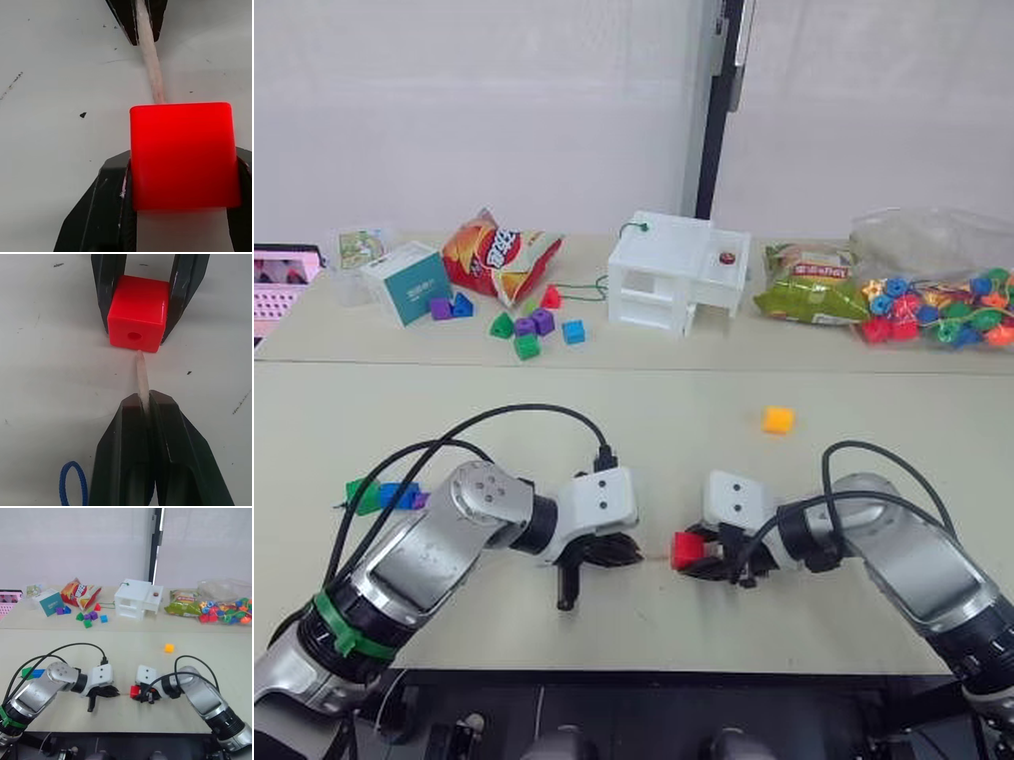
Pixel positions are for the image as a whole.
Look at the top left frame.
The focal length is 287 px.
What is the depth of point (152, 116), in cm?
8.0
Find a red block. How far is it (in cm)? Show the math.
Pixel: (183, 154)
Endpoints: (181, 103), (187, 210)
Apparent size = √((187 - 181)² + (210 - 103)²) = 107 px
Physical size ≈ 2.9 cm
Distance = focal length × physical size / apparent size = 287 × 2.9 / 107 = 7.8 cm
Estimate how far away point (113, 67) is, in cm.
11.4
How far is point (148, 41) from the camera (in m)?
0.100
